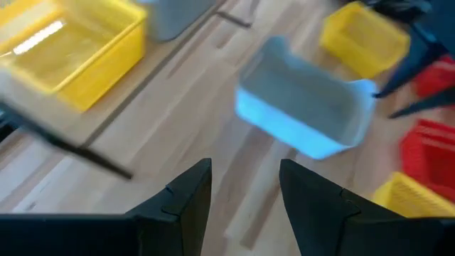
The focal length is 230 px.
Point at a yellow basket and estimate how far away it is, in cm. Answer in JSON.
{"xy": [360, 38], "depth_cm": 51.5}
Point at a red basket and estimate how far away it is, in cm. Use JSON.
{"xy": [431, 162], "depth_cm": 40.1}
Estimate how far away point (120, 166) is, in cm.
35.3
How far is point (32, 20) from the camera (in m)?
0.258
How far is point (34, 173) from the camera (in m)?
0.336
